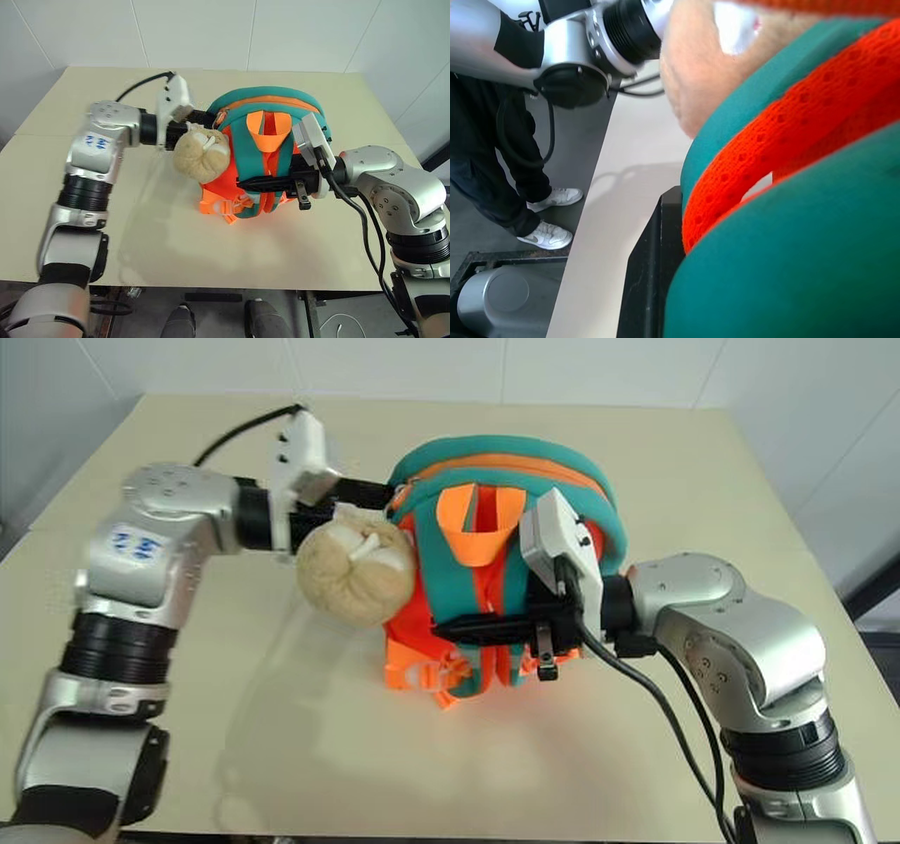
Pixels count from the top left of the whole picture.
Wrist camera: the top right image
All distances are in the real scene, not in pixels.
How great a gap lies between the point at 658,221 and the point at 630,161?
0.321 meters

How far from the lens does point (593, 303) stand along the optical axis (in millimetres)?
253

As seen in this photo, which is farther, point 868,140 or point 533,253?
point 533,253

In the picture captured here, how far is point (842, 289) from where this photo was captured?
0.047m

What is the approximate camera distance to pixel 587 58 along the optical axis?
24.2 cm

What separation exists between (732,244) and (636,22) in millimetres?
218

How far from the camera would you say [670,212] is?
0.073 metres

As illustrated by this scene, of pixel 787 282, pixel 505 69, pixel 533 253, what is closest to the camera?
pixel 787 282

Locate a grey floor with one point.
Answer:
(478,239)

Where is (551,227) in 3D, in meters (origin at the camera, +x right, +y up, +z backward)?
(-0.496, -0.244, -1.143)

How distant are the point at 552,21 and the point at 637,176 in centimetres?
19.4

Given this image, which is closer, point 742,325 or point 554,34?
point 742,325

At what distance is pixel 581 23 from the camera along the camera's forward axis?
244mm

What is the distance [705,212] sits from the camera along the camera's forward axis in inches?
2.41

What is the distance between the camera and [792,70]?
0.179 feet

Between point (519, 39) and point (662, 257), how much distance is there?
0.257 metres

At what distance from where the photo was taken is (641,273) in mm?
64

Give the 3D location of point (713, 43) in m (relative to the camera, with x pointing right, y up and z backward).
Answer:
(0.012, 0.036, -0.079)
